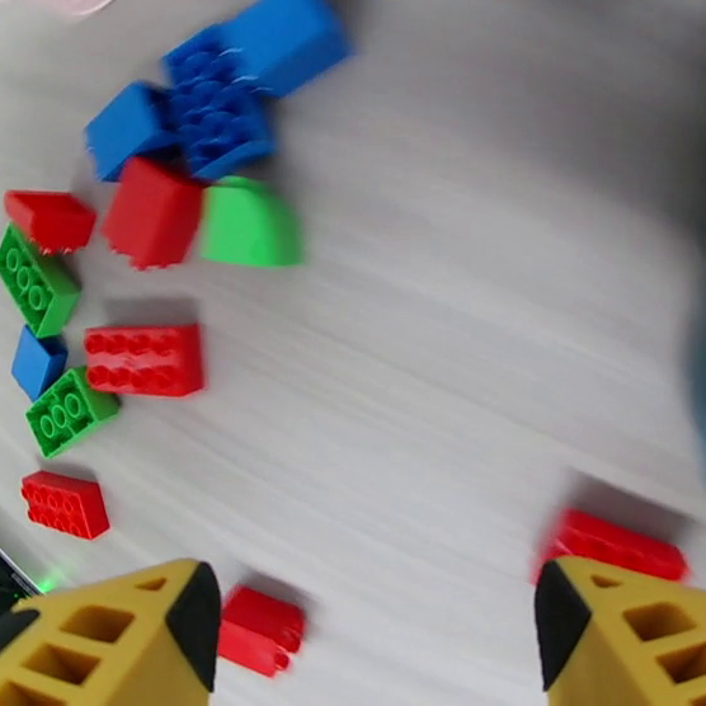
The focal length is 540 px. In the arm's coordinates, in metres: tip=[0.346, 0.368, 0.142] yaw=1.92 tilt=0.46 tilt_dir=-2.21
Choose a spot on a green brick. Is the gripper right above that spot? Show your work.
Green brick: at (42, 288)
Going straight down, the gripper lands at: (475, 416)
Gap right in the picture: about -0.222 m
Gap up in the picture: about 0.055 m
Picture right, in the arm's axes = (cos(yaw), sin(yaw)) = (cos(1.92), sin(1.92)) = (-0.342, 0.940)
Picture up, in the arm's axes = (-sin(yaw), cos(yaw)) = (-0.940, -0.342)
Move = gap right * picture right + gap up * picture up = -0.222 * (-0.342, 0.940) + 0.055 * (-0.940, -0.342) = (0.024, -0.227) m
Goal = tip + move = (0.346, 0.368) + (0.024, -0.227) = (0.370, 0.141) m
Distance to move = sqrt(0.024^2 + (-0.227)^2) = 0.228 m
Lined up (within 0.02 m)? 0.228 >= 0.02, so no
